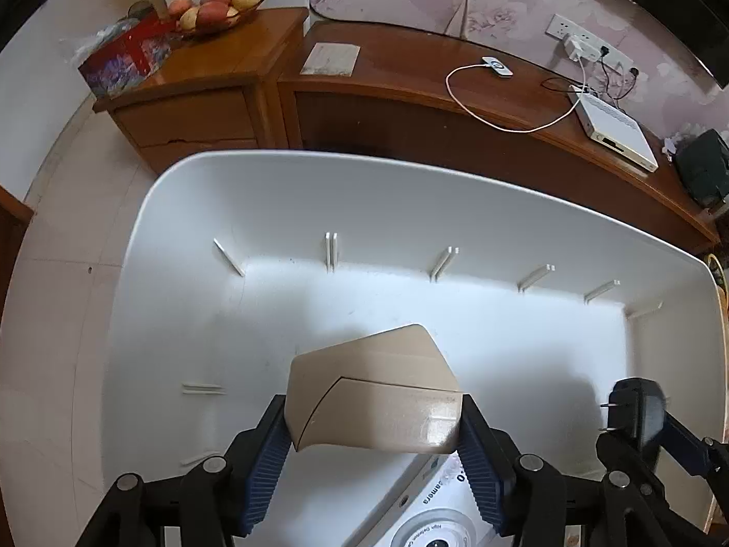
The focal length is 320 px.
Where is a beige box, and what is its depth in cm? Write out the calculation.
Location: (374, 393)
Edges: (287, 386), (461, 390)
Apparent size = √((461 - 287)² + (390 - 386)²) = 174 px
Real size ≈ 5.9 cm
Depth = focal length · real size / apparent size = 320 · 5.9 / 174 = 10.9 cm
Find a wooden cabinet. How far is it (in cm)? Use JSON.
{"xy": [420, 78], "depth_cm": 59.3}
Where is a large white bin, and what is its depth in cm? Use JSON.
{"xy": [316, 192], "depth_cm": 11.0}
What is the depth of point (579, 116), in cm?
62.3
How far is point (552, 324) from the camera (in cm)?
17.8
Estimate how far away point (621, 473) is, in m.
0.061
